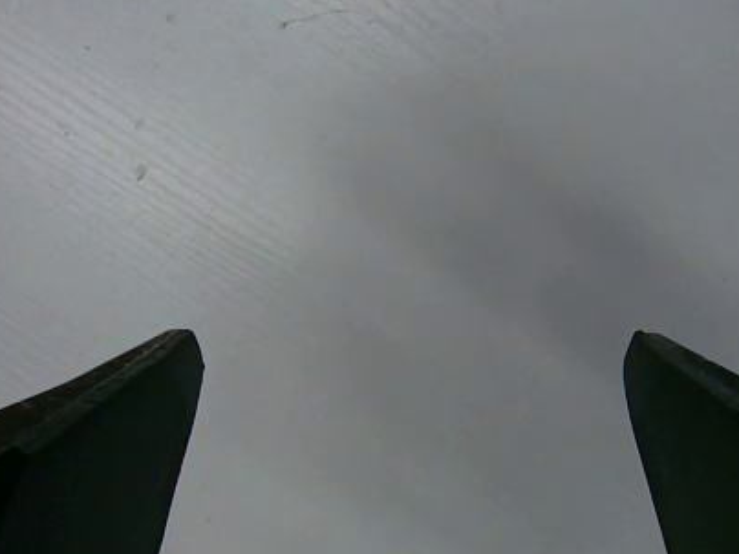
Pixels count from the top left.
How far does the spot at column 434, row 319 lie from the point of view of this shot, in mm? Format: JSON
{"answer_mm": 246}
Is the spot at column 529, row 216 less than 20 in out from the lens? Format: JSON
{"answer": true}
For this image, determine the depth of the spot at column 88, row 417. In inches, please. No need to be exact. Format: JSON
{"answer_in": 4}
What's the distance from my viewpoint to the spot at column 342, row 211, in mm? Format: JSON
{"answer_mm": 237}
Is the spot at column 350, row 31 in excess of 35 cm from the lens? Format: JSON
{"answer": false}
